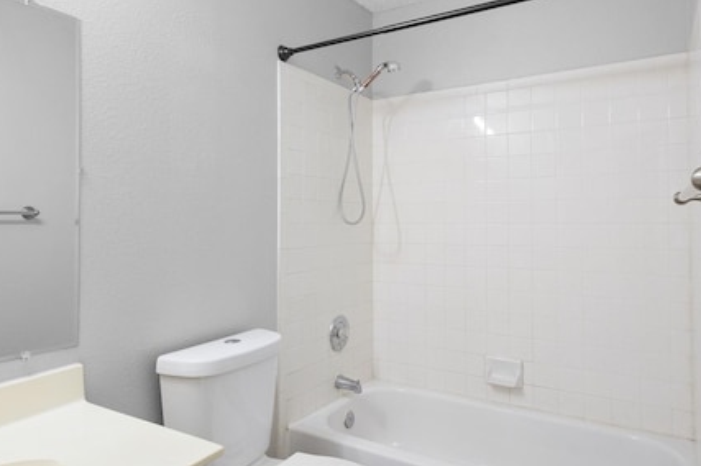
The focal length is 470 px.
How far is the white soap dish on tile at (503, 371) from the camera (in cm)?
224.2
